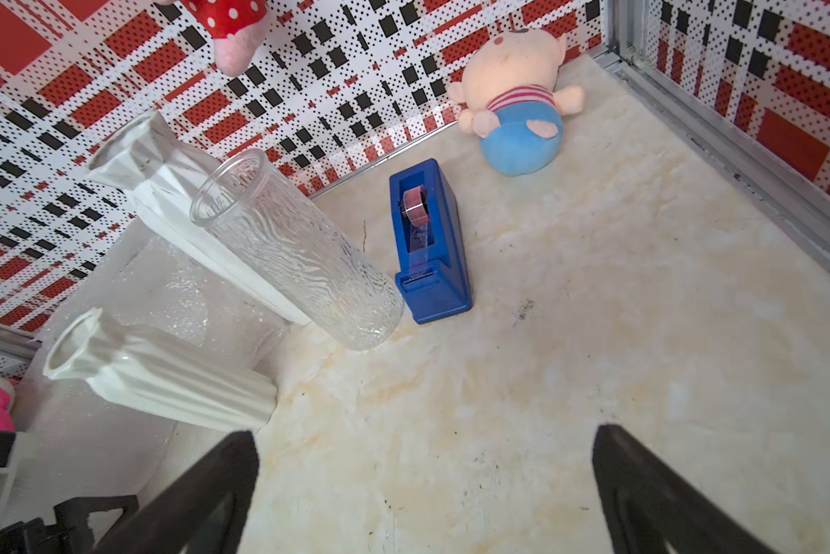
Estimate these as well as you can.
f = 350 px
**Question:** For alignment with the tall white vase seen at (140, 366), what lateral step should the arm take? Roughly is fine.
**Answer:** left 23 centimetres

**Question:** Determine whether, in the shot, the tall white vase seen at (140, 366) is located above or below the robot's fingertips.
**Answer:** above

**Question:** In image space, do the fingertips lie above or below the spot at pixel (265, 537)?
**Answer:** above

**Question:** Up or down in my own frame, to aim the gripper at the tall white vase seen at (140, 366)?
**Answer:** down

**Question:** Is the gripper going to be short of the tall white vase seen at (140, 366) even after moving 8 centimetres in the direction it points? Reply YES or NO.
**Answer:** YES

